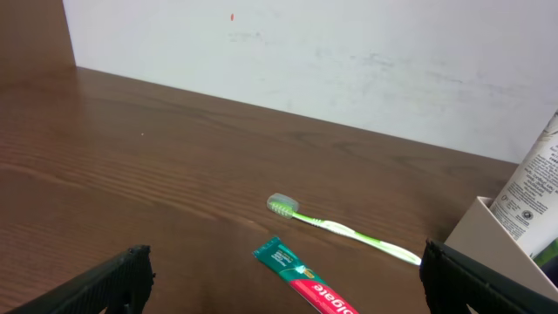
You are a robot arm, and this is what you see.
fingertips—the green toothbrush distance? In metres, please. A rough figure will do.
0.26 meters
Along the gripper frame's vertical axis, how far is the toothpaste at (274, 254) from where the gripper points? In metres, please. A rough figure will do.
down by 0.14 meters
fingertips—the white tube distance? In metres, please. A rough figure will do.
0.26 meters
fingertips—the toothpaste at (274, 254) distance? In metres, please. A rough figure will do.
0.21 meters
